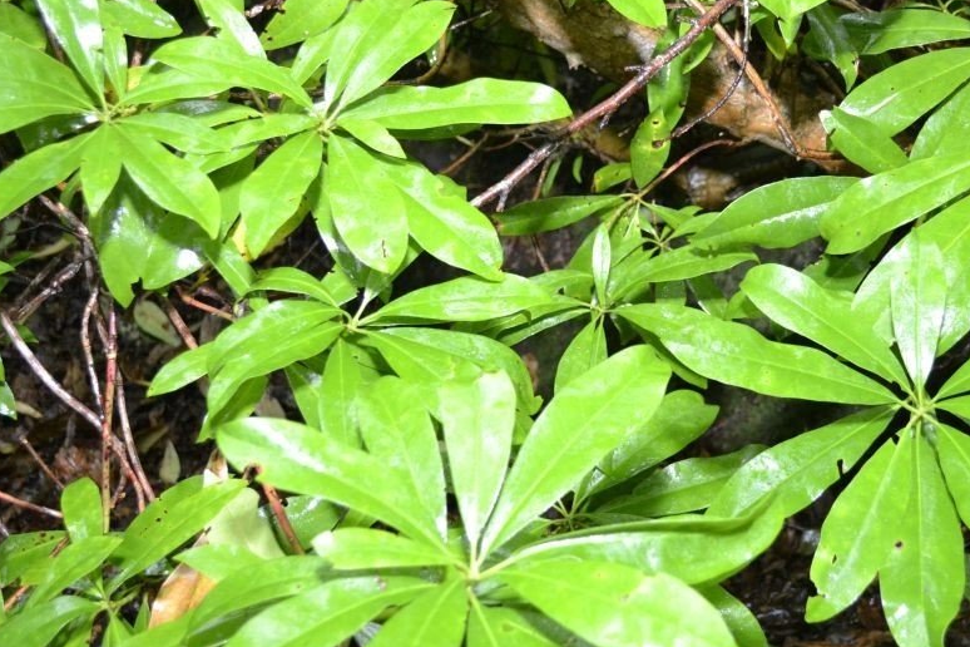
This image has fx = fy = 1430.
Input: What would the green leaf at 752,359 measure tip to tip? Use a full sentence.
Output: At full length, the green leaf at 752,359 measures close to 0.108 m.
Input: Camera-to-thin dry stick at 648,67 range? Use a full sentence.
Output: The estimated depth of the thin dry stick at 648,67 from the camera is 0.626 m.
